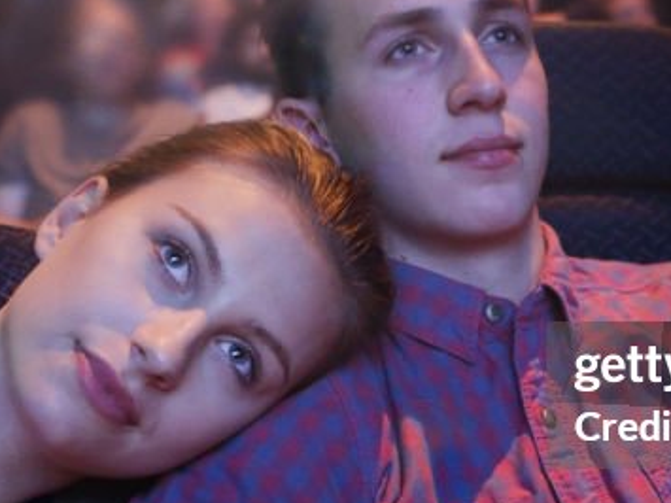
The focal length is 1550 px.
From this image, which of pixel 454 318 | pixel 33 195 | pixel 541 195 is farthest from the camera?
pixel 33 195

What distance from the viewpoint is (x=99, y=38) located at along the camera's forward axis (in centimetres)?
463

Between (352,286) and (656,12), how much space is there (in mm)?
3988

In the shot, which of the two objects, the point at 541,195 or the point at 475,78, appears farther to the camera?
the point at 541,195

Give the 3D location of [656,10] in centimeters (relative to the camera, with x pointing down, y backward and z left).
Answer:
(-78, -500, -104)

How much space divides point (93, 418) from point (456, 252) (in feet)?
1.24

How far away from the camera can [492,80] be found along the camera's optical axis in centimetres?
128

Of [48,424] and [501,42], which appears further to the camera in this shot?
[501,42]

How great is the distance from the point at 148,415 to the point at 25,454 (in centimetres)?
14

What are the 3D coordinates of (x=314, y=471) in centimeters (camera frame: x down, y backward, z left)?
(17, -118, 2)

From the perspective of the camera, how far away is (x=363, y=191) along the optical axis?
127 cm

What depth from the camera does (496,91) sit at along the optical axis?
1.28 metres

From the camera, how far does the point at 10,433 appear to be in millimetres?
1187

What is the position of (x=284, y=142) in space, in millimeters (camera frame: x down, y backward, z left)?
(-88, -1259, 41)

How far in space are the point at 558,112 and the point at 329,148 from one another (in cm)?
37

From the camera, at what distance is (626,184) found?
5.51ft

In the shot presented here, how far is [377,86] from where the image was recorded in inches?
51.9

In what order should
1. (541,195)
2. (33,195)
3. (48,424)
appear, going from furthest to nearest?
(33,195) > (541,195) > (48,424)

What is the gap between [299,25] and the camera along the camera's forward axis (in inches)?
55.5

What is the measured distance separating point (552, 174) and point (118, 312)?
685 millimetres

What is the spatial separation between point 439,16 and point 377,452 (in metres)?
0.38

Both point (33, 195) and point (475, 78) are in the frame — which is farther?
point (33, 195)

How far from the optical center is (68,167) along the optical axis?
13.8ft
